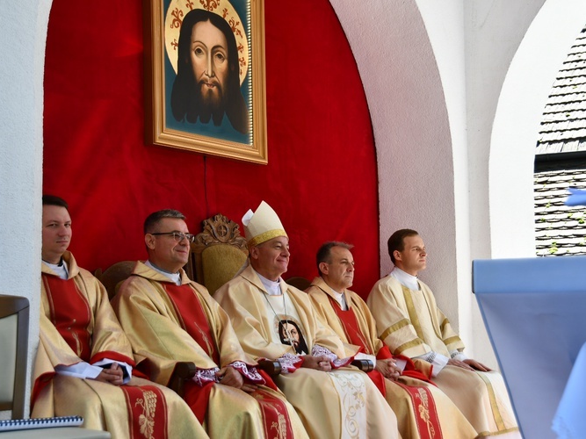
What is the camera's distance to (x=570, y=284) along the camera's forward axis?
70.9 inches

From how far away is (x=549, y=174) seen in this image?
11.6 meters

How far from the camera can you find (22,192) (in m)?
3.81

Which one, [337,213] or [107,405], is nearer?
[107,405]

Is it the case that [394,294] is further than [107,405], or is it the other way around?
[394,294]

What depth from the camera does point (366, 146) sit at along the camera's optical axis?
7.83 metres

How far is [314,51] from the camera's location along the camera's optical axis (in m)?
7.29

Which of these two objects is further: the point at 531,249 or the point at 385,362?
the point at 531,249

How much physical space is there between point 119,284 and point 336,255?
183cm

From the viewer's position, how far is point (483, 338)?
771cm

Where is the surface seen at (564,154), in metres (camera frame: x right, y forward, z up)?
(3.42, 11.41, 0.82)

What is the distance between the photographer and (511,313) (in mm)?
1948

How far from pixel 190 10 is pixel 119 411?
117 inches

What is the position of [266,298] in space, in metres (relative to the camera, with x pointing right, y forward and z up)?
(-0.17, 5.75, -0.51)

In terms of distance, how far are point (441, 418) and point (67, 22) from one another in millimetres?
3375

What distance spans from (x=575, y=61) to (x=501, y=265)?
11.0 m

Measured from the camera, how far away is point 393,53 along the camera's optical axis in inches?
301

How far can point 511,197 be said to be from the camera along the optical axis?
7.99m

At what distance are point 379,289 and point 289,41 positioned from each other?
204 centimetres

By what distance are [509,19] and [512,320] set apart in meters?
6.22

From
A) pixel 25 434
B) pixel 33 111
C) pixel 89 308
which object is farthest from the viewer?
pixel 89 308

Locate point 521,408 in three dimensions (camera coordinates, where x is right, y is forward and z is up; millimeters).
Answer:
(495, 1965, -411)

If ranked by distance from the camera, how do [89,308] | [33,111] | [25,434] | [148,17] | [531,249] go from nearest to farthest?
1. [25,434]
2. [33,111]
3. [89,308]
4. [148,17]
5. [531,249]
